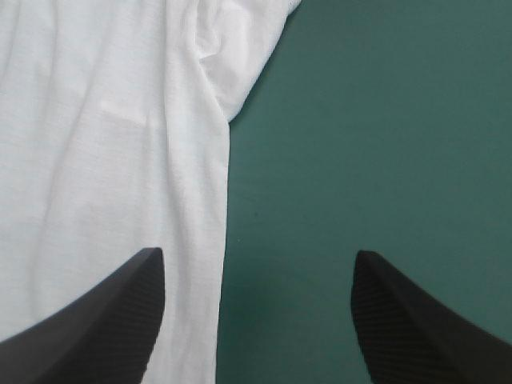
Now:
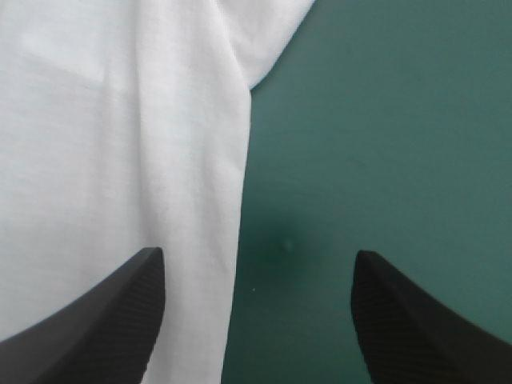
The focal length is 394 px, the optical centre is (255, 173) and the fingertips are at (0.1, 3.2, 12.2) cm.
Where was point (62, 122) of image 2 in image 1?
[123, 147]
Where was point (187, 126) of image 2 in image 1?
[194, 144]
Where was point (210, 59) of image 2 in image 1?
[204, 106]
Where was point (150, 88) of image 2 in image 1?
[172, 124]
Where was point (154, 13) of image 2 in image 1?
[174, 85]
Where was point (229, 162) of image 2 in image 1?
[218, 162]
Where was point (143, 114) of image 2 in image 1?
[169, 138]
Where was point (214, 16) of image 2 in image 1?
[206, 84]
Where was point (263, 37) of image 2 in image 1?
[233, 93]
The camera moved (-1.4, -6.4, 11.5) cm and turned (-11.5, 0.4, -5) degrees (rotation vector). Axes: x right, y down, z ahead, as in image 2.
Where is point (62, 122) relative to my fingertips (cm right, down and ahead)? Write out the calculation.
In image 1: (123, 147)
Lens distortion: small
Corrected for the turn = (123, 147) rotated by (11.5, -0.4, 5) degrees = (121, 53)
Shift in y = 53 - 122 = -69 px
Pixels from centre = 53 - 173 = -120 px
Depth = (focal length * move down - pixels from centre * move ahead) / shift = (394 * (-6.4) - (-120) * 11.5) / (-69) = (-2521.6 - (-1380)) / (-69) = -1141.6 / (-69) = 16.5 cm
Right of the camera = (x - centre x) * depth / focal length = (62 - 255) * 16.5 / 394 = -8.1 cm
Down from the camera = (y - centre y) * depth / focal length = (122 - 173) * 16.5 / 394 = -2.1 cm
From the fingertips = (right, down, depth) - fingertips = (-8.1, -2.1, 16.5) - (0.1, 3.2, 12.2) = (-8.2, -5.3, 4.3) cm
Between the fingers? no
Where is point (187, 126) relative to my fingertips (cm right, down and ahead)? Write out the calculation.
In image 1: (194, 144)
Lens distortion: small
Corrected for the turn = (194, 144) rotated by (11.5, -0.4, 5) degrees = (195, 57)
Shift in y = 57 - 126 = -69 px
Pixels from centre = 57 - 173 = -116 px
Depth = (focal length * move down - pixels from centre * move ahead) / shift = (394 * (-6.4) - (-116) * 11.5) / (-69) = (-2521.6 - (-1334)) / (-69) = -1187.6 / (-69) = 17.2 cm
Right of the camera = (x - centre x) * depth / focal length = (187 - 255) * 17.2 / 394 = -3.0 cm
Down from the camera = (y - centre y) * depth / focal length = (126 - 173) * 17.2 / 394 = -2.1 cm
From the fingertips = (right, down, depth) - fingertips = (-3.0, -2.1, 17.2) - (0.1, 3.2, 12.2) = (-3.1, -5.3, 5.0) cm
Between the fingers? no
